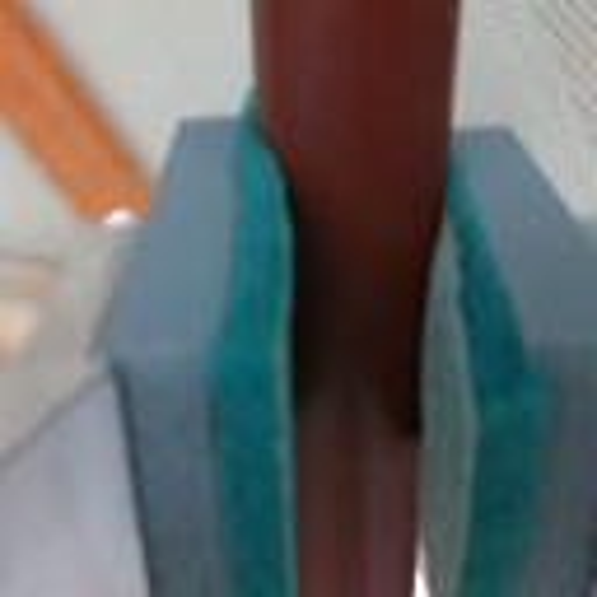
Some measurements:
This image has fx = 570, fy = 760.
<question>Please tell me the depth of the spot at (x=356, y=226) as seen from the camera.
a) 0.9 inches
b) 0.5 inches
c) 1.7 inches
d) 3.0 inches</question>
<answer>d</answer>
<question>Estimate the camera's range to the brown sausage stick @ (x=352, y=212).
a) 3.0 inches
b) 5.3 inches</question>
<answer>a</answer>
